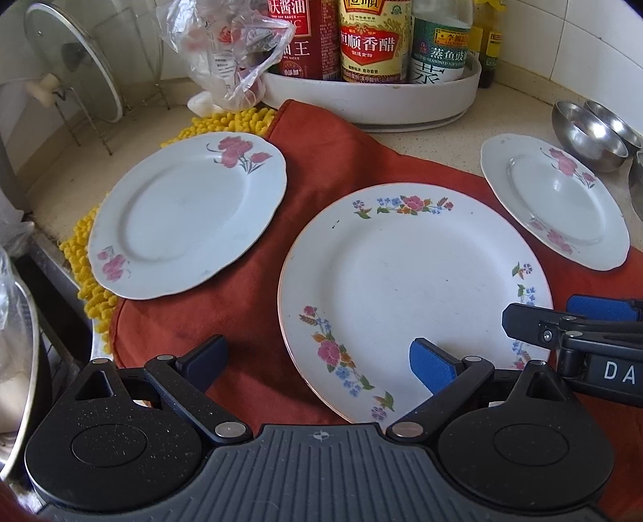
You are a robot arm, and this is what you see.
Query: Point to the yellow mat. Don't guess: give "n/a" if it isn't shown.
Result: [84, 261]
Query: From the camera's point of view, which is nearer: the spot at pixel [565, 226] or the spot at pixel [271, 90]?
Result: the spot at pixel [565, 226]
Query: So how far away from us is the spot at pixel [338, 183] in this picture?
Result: 212mm
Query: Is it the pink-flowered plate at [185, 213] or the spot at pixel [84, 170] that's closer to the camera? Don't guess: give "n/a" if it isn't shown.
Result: the pink-flowered plate at [185, 213]
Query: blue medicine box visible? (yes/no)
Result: no
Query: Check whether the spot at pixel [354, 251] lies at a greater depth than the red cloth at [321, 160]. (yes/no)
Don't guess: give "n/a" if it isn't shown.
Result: no
